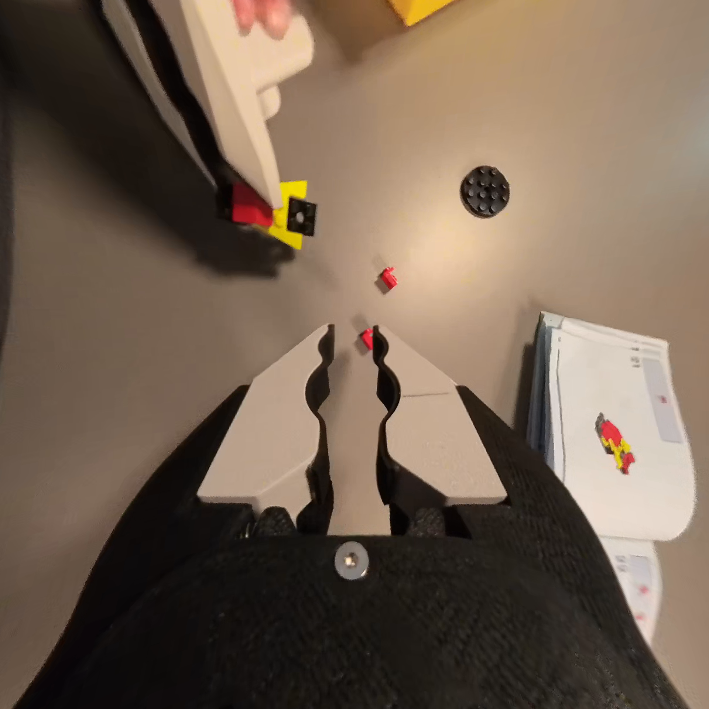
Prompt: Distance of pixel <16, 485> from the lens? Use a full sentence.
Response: Seen from the camera, pixel <16, 485> lies at a depth of 14.3 cm.

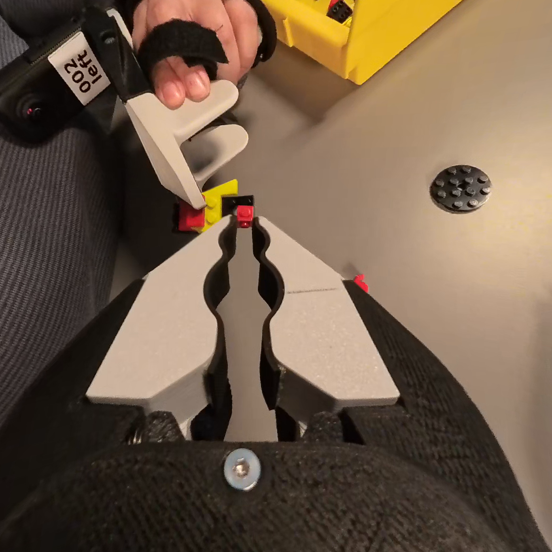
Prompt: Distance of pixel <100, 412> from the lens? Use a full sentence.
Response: Seen from the camera, pixel <100, 412> lies at a depth of 6.2 cm.

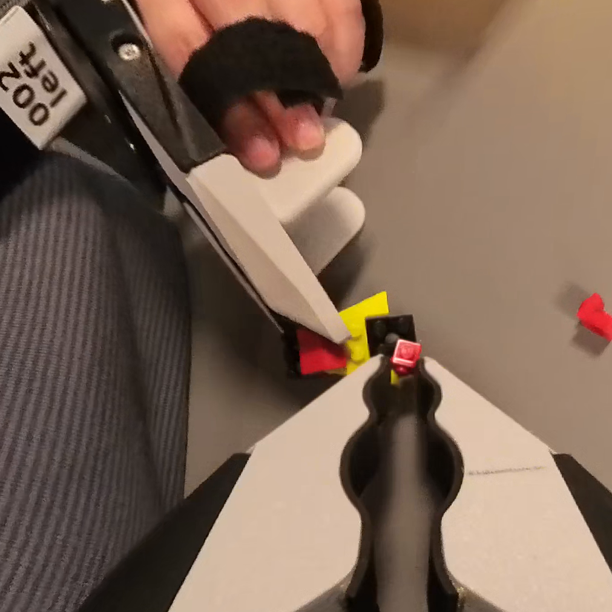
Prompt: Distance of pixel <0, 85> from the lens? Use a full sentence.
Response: Seen from the camera, pixel <0, 85> lies at a depth of 22.1 cm.

